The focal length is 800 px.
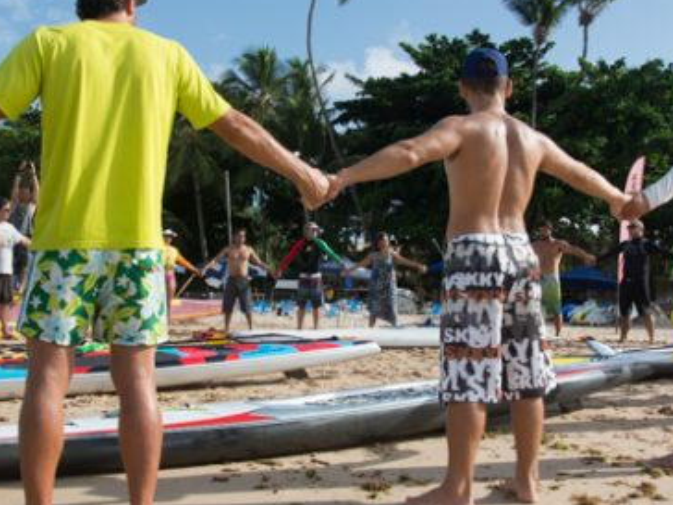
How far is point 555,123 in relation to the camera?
3274 centimetres

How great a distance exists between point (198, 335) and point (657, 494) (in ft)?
19.3

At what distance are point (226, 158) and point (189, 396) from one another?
36076 millimetres

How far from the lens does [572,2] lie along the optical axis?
38.0 metres

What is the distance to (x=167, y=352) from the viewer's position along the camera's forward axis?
7097 millimetres

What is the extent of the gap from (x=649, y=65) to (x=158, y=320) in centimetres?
3306

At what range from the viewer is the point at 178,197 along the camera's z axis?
4356cm

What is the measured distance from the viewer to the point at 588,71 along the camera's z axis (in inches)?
1309

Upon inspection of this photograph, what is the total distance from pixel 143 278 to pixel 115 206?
27 centimetres

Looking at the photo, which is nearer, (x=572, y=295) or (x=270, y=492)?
(x=270, y=492)

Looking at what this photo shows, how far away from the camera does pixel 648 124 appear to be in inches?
1227

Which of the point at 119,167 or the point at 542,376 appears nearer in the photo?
the point at 119,167

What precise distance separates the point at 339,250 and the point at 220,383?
2961 cm

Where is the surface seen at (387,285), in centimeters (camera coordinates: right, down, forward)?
(91, 60, 1435)

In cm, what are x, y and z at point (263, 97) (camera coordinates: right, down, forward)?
(-402, -851, 4364)

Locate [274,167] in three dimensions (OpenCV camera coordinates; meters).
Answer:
(-0.24, -0.33, 3.08)

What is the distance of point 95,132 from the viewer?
2812 millimetres

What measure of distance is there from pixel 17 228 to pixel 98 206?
9889mm

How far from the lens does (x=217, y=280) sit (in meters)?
17.7

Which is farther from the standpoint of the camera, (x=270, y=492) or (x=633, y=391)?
(x=633, y=391)

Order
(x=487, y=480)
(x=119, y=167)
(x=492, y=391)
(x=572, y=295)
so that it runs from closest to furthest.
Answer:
(x=119, y=167) → (x=492, y=391) → (x=487, y=480) → (x=572, y=295)

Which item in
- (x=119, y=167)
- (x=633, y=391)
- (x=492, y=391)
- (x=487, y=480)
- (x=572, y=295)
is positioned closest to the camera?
(x=119, y=167)

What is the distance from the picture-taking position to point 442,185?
32.8 metres
